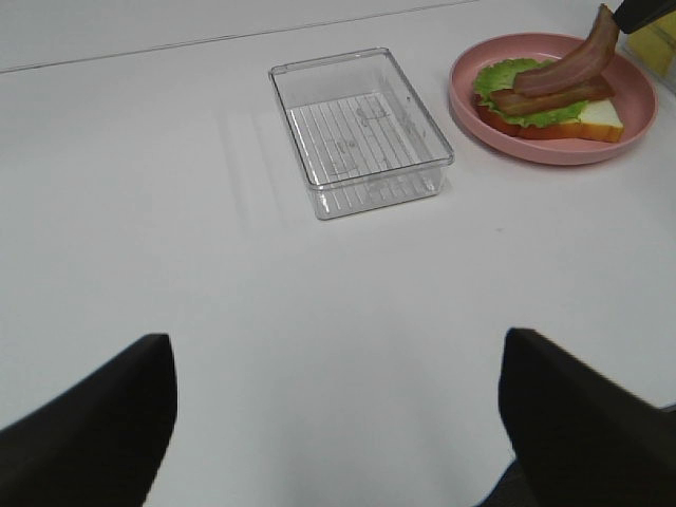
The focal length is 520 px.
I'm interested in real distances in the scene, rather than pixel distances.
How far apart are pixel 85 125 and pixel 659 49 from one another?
2.097 ft

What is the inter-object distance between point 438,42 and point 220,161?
329 mm

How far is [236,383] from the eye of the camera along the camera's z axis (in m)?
0.374

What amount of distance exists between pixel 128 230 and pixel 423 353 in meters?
0.279

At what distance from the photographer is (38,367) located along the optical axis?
15.15 inches

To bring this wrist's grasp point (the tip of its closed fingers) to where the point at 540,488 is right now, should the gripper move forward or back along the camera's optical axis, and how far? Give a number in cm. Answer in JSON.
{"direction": "back", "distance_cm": 1.8}

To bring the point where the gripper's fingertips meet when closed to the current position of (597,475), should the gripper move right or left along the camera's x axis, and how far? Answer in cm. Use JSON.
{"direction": "right", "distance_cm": 4.1}

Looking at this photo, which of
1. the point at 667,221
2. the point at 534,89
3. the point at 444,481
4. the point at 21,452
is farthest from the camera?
the point at 534,89

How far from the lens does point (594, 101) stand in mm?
535

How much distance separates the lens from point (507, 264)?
438mm

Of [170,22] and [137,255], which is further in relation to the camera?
[170,22]

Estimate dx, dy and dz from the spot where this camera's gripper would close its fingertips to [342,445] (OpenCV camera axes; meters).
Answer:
(0.004, 0.110, 0.224)

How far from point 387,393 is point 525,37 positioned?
45.8cm

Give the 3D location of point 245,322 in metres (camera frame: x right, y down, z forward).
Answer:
(-0.071, 0.072, 0.406)

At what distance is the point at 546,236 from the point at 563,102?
0.516ft

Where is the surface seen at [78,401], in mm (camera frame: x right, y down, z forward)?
(-42, 28, 87)

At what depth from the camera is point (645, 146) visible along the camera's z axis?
0.531 m

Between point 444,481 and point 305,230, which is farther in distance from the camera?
point 305,230

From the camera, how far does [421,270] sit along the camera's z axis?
435 millimetres

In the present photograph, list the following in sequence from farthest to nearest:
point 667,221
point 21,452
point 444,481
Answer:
point 667,221, point 444,481, point 21,452

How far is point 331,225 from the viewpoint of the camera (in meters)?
0.469

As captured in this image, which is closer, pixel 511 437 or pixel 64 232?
pixel 511 437

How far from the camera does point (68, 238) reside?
1.524 ft

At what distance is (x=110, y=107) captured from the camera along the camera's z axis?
1.927 ft

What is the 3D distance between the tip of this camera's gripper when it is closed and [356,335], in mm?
281

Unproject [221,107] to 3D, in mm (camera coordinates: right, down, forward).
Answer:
(-129, -138, 585)

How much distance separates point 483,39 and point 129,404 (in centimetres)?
67.2
